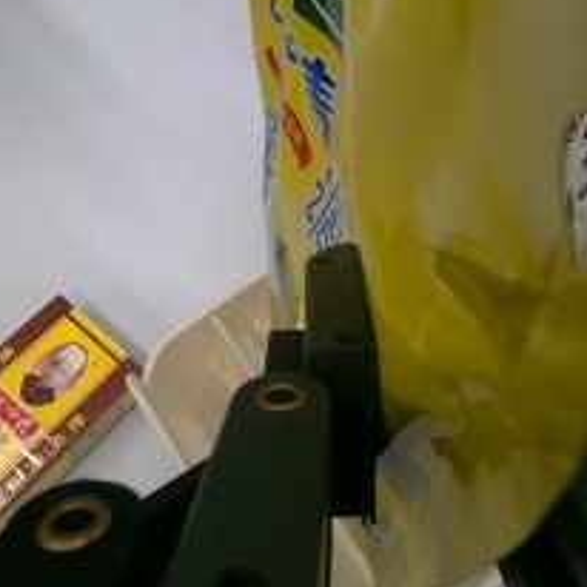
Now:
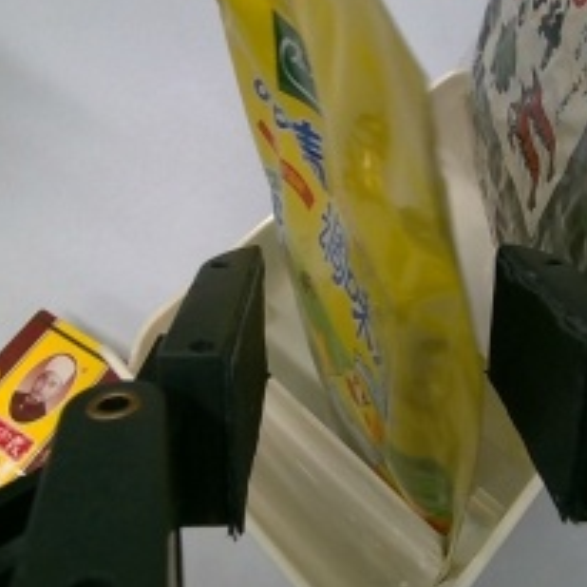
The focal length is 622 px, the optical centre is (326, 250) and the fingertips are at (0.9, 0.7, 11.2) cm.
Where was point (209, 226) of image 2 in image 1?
[227, 230]
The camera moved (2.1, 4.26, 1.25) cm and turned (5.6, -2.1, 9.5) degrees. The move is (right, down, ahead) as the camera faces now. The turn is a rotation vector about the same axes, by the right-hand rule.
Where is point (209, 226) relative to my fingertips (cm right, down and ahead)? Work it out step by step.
In image 1: (227, 230)
Lens distortion: small
Corrected for the turn = (227, 230) rotated by (-5.6, 2.1, -9.5) degrees = (253, 305)
Shift in y = 305 - 226 = 79 px
Pixels from centre = 305 - 250 = 55 px
Depth = (focal length * move down - pixels from centre * move ahead) / shift = (622 * 4.26 - 55 * 1.25) / 79 = (2649.72 - 68.75) / 79 = 2580.97 / 79 = 32.7 cm
Right of the camera = (x - centre x) * depth / focal length = (209 - 326) * 32.7 / 622 = -6.2 cm
Down from the camera = (y - centre y) * depth / focal length = (226 - 250) * 32.7 / 622 = -1.3 cm
From the fingertips = (right, down, depth) - fingertips = (-6.2, -1.3, 32.7) - (0.9, 0.7, 11.2) = (-7.1, -2.0, 21.5) cm
Between the fingers? no
